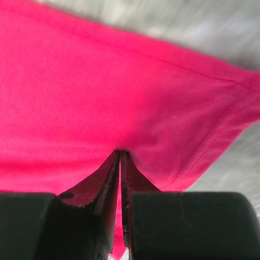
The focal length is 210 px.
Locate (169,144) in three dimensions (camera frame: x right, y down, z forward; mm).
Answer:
(26, 9, 140)

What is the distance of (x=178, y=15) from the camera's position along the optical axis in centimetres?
9.2

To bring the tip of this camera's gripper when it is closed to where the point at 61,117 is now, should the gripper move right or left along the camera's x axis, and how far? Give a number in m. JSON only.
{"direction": "left", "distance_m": 0.033}

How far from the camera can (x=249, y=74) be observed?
109 millimetres

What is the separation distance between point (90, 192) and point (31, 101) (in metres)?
0.069

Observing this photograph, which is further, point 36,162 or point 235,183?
point 235,183

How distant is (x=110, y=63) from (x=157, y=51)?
0.077ft

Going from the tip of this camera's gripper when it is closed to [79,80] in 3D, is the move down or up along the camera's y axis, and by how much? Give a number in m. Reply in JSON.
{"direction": "up", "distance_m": 0.044}

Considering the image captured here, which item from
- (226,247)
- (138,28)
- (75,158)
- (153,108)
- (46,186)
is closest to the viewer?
(226,247)

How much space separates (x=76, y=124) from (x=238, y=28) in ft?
0.316

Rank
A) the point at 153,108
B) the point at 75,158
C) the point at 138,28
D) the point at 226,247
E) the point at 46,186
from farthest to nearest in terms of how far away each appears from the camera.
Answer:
the point at 46,186, the point at 75,158, the point at 153,108, the point at 138,28, the point at 226,247

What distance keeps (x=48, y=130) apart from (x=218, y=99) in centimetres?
10.1

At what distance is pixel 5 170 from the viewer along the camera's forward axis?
153 mm

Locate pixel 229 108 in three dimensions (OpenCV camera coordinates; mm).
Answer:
(58, -12, 123)

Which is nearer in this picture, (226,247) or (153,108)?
(226,247)

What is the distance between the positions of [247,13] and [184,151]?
0.279ft

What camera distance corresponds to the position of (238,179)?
17.2 cm

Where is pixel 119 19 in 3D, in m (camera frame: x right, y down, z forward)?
(-0.005, -0.048, 0.092)

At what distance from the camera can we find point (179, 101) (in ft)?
0.390

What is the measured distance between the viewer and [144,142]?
0.458 feet

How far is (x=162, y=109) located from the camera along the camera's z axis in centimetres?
12.3

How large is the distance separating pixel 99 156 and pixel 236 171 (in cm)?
10.6

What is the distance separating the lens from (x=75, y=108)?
0.395 feet

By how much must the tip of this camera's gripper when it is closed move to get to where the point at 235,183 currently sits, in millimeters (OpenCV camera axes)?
(94, 27, 27)

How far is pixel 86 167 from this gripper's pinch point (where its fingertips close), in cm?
2.5

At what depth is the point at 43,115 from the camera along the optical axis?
0.122 metres
